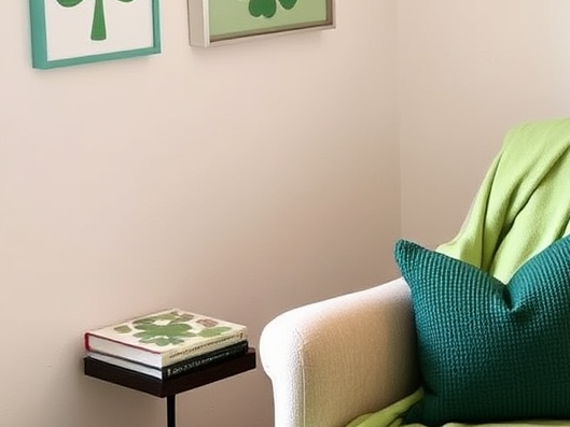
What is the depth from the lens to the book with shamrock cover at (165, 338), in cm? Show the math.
Opposite edges: (102, 360), (240, 324)
True span across the view ≈ 27.0 cm
Apparent span = √((240 - 102)² + (360 - 324)²) = 143 px
Focal length ≈ 1650 px
Depth = focal length × true span / apparent span = 1650 × 27.0 / 143 = 311.5 cm
